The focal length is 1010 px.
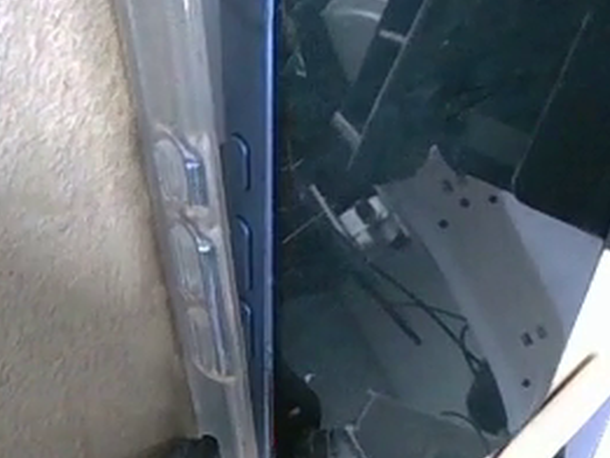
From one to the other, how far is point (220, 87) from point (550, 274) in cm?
7.9

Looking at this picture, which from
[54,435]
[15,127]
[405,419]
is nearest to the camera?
[15,127]

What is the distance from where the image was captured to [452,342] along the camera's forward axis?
151 mm

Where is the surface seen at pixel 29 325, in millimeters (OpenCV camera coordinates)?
(-30, 11, 108)

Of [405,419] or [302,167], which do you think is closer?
[302,167]

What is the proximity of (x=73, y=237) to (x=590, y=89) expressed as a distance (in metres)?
0.069

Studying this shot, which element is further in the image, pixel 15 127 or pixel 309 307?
pixel 309 307

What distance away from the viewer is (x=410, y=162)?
116 millimetres

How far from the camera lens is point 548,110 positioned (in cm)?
12.8

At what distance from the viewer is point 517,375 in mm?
177

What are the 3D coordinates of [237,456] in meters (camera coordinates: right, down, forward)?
(-0.010, 0.033, 0.144)

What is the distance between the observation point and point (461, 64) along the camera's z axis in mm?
111

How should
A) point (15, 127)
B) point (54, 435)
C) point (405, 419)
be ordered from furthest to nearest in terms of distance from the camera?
point (405, 419)
point (54, 435)
point (15, 127)

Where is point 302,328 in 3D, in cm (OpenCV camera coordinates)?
(0.0, 1.2, 12.4)

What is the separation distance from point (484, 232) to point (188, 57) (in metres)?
0.055

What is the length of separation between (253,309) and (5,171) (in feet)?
0.117

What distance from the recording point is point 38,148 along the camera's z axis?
0.318ft

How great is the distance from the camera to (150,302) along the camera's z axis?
0.123 metres

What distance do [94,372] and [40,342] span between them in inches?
0.49

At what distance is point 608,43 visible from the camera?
12.7 centimetres

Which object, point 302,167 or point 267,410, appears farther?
point 267,410

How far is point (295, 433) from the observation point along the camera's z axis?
14.0cm
